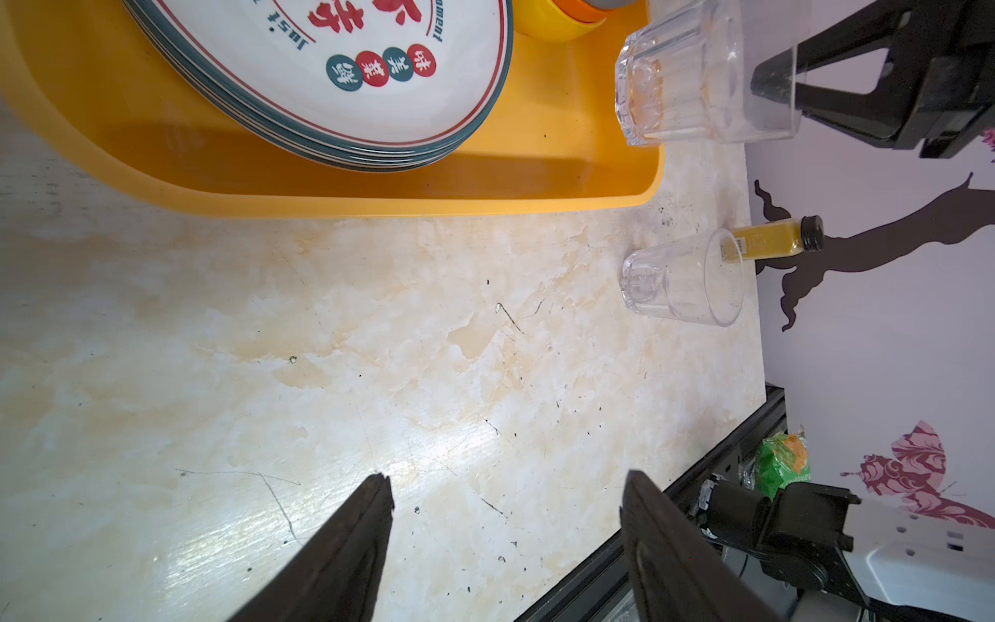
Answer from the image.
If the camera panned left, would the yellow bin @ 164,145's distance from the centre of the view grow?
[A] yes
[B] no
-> [B]
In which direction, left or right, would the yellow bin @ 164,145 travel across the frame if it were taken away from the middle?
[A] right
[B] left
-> [B]
